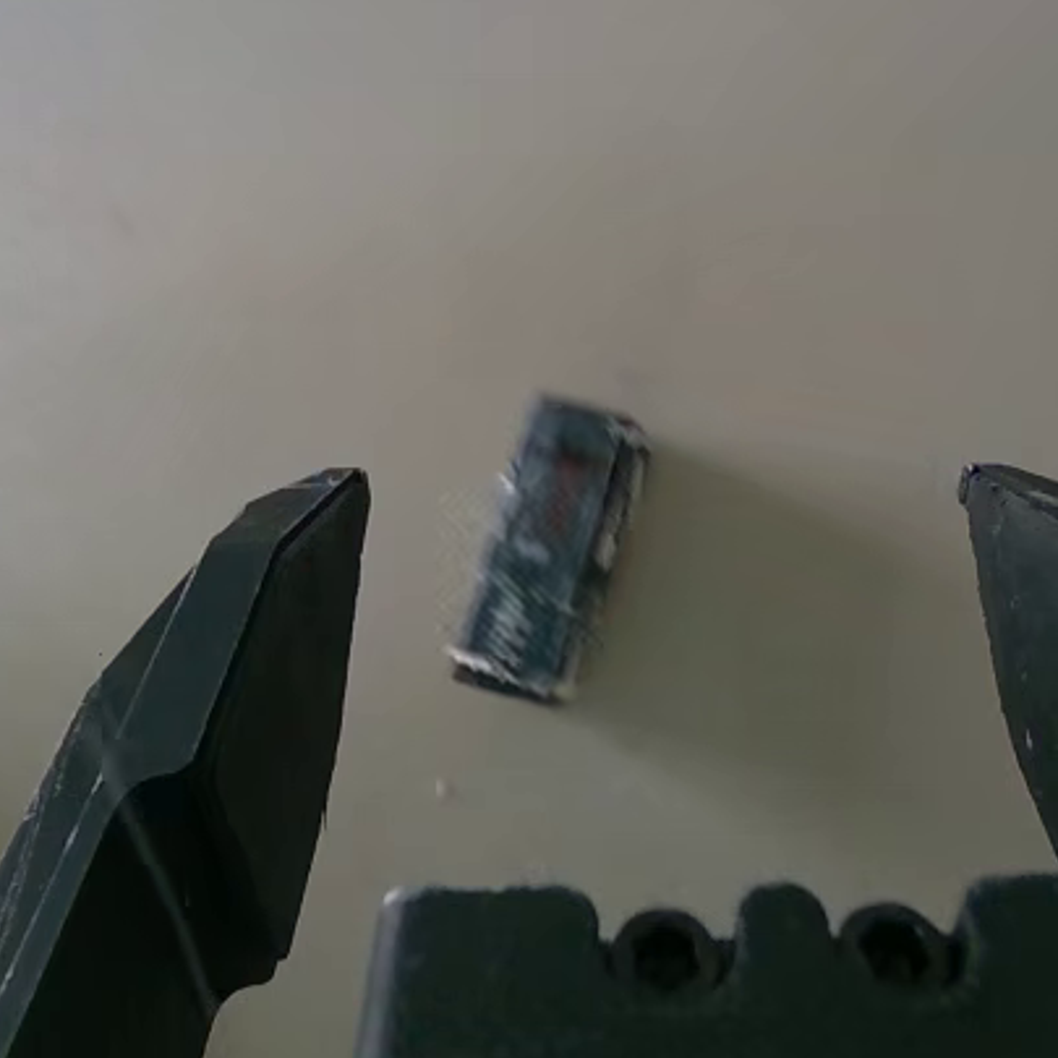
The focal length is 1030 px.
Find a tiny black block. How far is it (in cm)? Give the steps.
Pixel: (549, 547)
Opposite edges: (491, 529), (612, 571)
Span in pixels = sqrt((612 - 491)^2 + (571 - 529)^2) = 128 px
Actual span ≈ 1.9 cm
Depth = focal length * actual span / span in pixels = 1030 * 1.9 / 128 = 15.3 cm
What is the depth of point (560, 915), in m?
0.061
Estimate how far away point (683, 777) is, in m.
0.148
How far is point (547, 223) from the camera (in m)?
0.172
